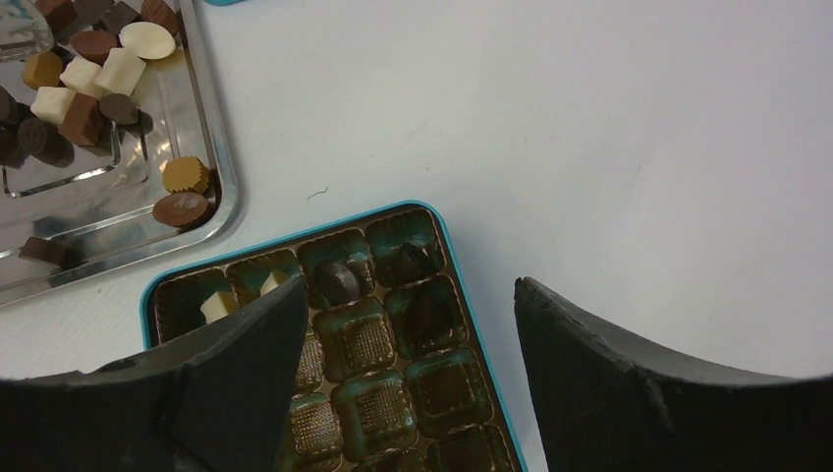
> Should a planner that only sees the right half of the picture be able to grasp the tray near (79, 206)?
no
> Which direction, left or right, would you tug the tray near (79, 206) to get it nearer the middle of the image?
right
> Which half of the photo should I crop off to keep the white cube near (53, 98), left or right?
right
